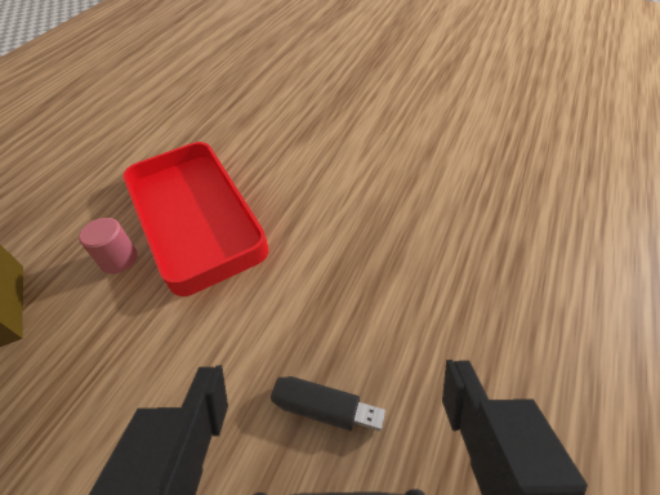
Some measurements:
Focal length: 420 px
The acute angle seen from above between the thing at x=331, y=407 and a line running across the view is 17°.
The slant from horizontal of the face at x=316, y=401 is 1°.
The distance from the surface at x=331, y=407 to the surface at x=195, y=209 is 0.157 meters.
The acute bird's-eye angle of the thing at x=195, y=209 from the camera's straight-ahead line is 27°.
